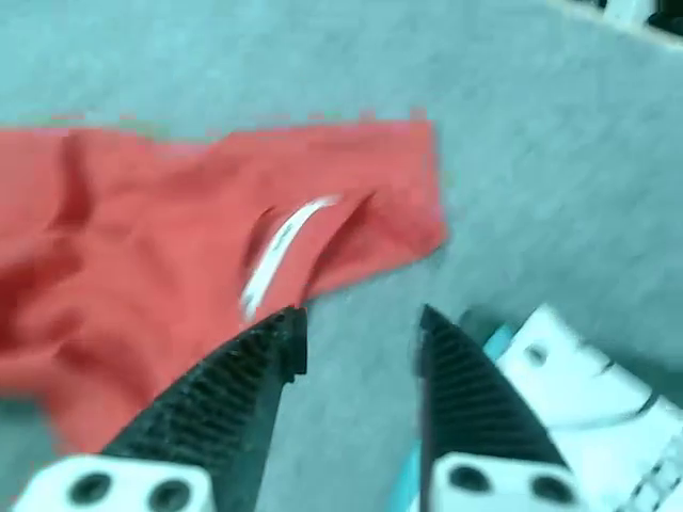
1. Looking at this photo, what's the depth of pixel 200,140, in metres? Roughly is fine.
0.29 metres
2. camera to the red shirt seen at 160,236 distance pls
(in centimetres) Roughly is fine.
28 centimetres
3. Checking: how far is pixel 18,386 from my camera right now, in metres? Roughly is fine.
0.27 metres
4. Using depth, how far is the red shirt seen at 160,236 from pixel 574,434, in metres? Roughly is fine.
0.24 metres
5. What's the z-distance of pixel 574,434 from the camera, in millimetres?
228 millimetres
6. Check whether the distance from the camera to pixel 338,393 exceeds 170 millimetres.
yes
